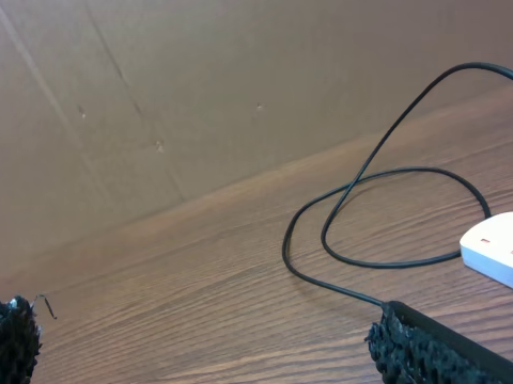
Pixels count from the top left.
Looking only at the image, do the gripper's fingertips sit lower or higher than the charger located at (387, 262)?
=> Lower.
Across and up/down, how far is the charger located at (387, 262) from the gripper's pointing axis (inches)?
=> Right by 6.6 in / down by 5.1 in.
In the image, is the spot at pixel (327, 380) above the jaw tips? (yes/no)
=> No.
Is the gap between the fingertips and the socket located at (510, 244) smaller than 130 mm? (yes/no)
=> No.
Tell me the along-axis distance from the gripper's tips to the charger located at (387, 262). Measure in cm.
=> About 20.3 cm.
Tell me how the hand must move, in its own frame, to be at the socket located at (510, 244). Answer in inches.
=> Right by 9.0 in / down by 3.0 in / forward by 6.0 in.
